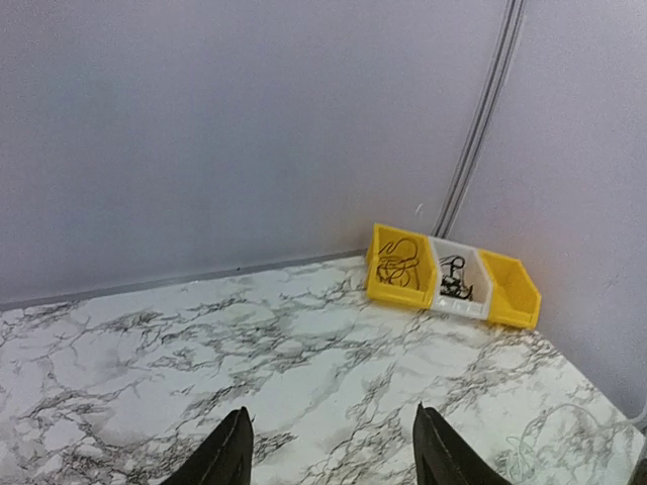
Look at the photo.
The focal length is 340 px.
Range to pixel (603, 224), in inches? Just the number.
20.9
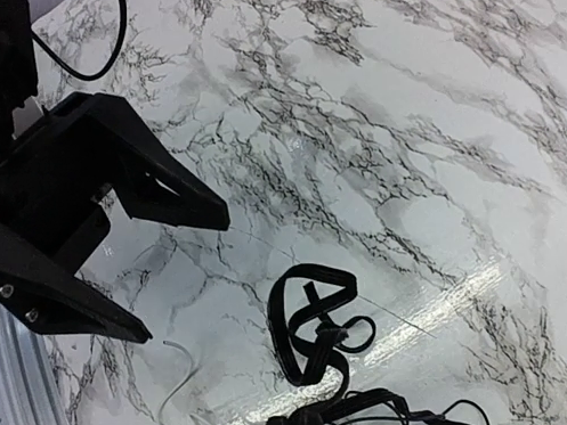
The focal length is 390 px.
Range to pixel (203, 30), in inches? Just the number.
16.4
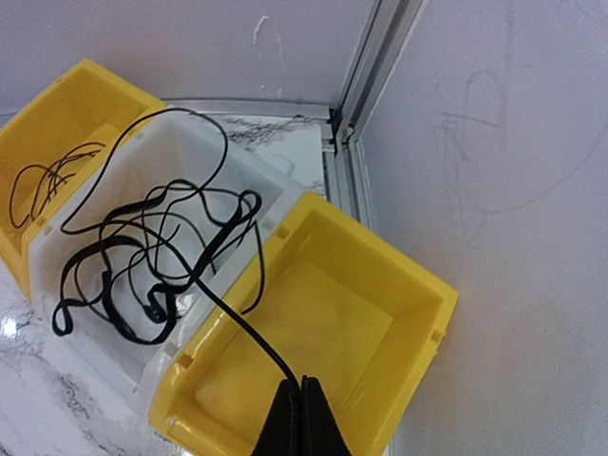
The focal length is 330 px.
Range to pixel (468, 56), in inches? Just the number.
6.8
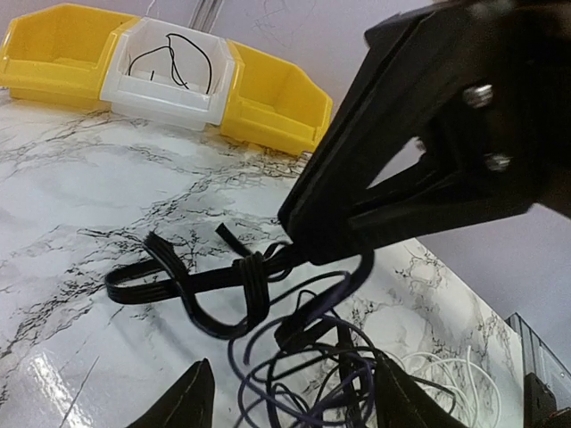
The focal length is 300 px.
Range to pixel (392, 393), in inches? Just the number.
2.9
